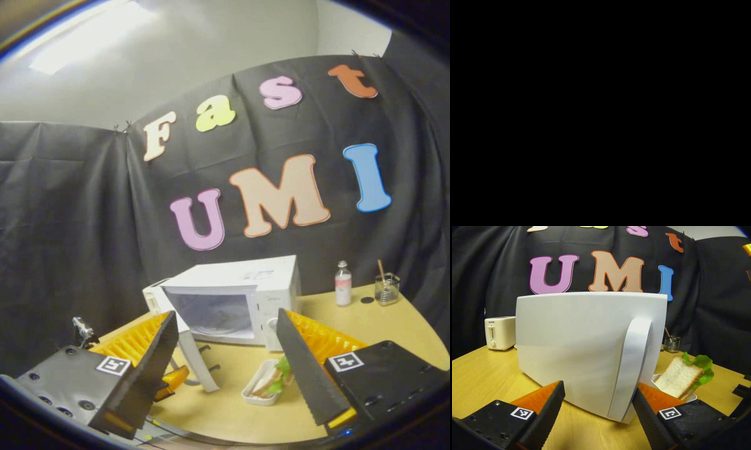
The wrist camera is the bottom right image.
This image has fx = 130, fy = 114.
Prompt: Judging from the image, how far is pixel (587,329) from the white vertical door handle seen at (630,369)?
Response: 0.072 m

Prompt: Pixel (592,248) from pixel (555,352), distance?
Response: 0.738 m

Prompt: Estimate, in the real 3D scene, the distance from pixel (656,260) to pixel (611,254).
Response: 0.328 m

